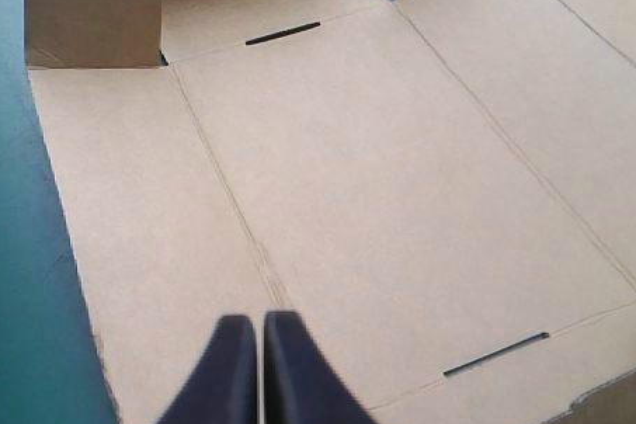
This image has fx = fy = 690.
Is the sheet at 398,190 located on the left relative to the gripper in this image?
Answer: no
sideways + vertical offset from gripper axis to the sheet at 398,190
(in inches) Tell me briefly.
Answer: It's 3.5 inches right and 3.1 inches down.
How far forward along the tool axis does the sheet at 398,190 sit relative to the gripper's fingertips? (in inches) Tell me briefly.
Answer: About 11.2 inches along the axis.
